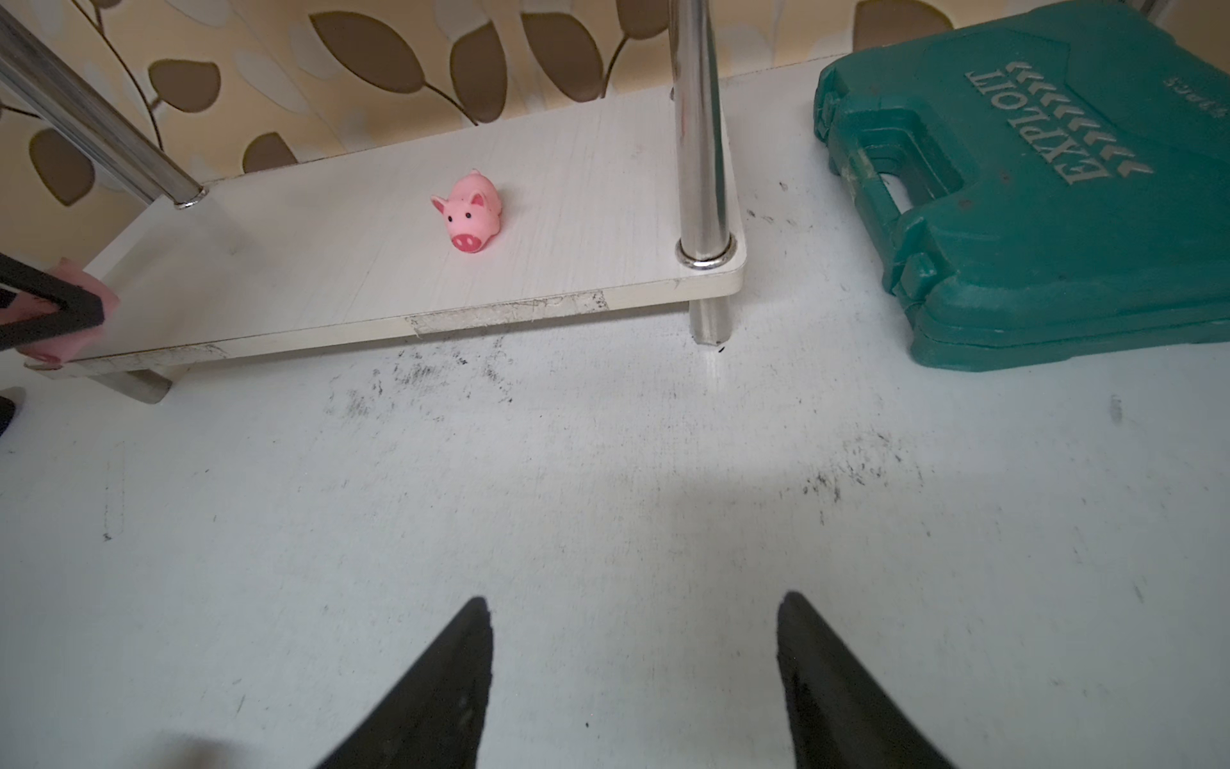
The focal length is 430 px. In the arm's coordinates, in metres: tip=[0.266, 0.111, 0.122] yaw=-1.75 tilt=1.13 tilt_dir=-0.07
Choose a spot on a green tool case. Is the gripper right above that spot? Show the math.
Green tool case: pixel (1048, 124)
Spot straight below the gripper: (685, 676)
Error right in the image ≈ 0.221 m
Error up in the image ≈ 0.228 m
Image right, in the arm's axes = (cos(yaw), sin(yaw)) = (cos(-1.75), sin(-1.75)) = (-0.178, -0.984)
Image up, in the arm's axes = (-sin(yaw), cos(yaw)) = (0.984, -0.178)
Move = error right × image right + error up × image up = 0.221 × (-0.178, -0.984) + 0.228 × (0.984, -0.178) = (0.185, -0.258) m
Target = tip + move = (0.266, 0.111) + (0.185, -0.258) = (0.451, -0.147) m
Length of the move = √(0.185² + (-0.258)²) = 0.317 m
Lined up (within 0.02 m)? 0.317 ≥ 0.02, so no
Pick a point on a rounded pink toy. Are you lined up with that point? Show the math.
Rounded pink toy: pixel (471, 209)
Spot straight below the gripper: (685, 676)
Error right in the image ≈ -0.105 m
Error up in the image ≈ 0.220 m
Image right, in the arm's axes = (cos(yaw), sin(yaw)) = (cos(-1.75), sin(-1.75)) = (-0.178, -0.984)
Image up, in the arm's axes = (-sin(yaw), cos(yaw)) = (0.984, -0.178)
Move = error right × image right + error up × image up = -0.105 × (-0.178, -0.984) + 0.220 × (0.984, -0.178) = (0.235, 0.064) m
Target = tip + move = (0.266, 0.111) + (0.235, 0.064) = (0.501, 0.175) m
Length of the move = √(0.235² + 0.064²) = 0.244 m
Lined up (within 0.02 m)? 0.244 ≥ 0.02, so no
